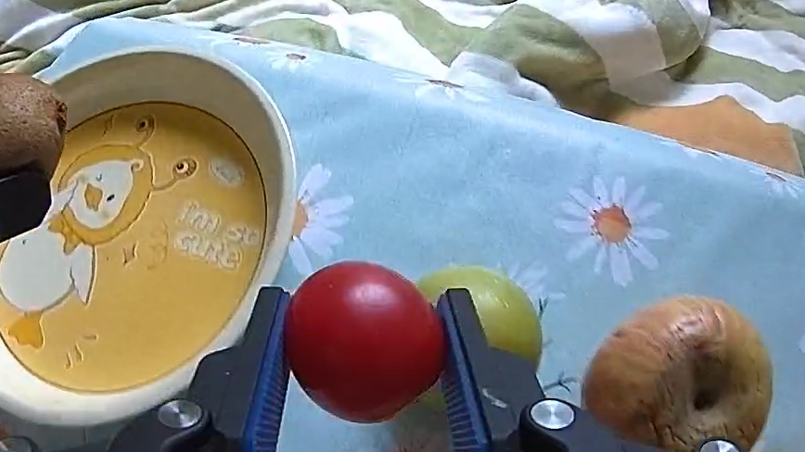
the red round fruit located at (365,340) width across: 0.03 metres
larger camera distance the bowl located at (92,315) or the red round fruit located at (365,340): the bowl
